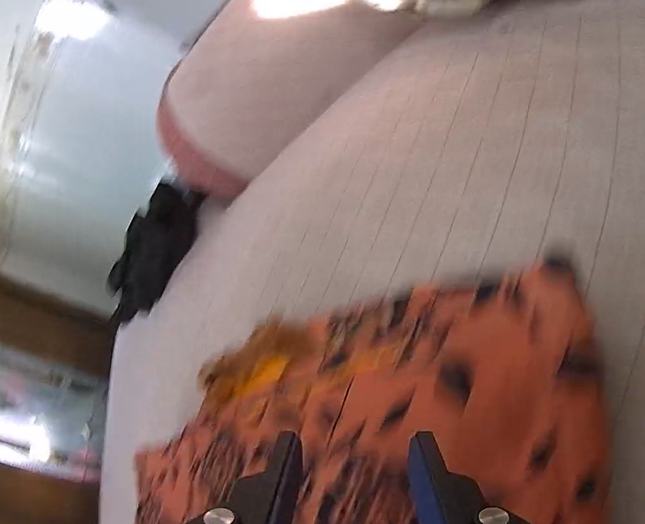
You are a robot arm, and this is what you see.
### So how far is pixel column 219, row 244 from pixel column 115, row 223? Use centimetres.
Somewhere around 71.7 cm.

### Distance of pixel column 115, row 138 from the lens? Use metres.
About 0.913 m.

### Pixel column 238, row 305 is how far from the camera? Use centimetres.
That's 45.3 cm.

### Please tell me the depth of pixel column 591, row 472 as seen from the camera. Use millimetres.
Looks like 104 mm.

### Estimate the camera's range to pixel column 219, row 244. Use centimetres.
60.9 cm, roughly.

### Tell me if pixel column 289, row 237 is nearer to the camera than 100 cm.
yep

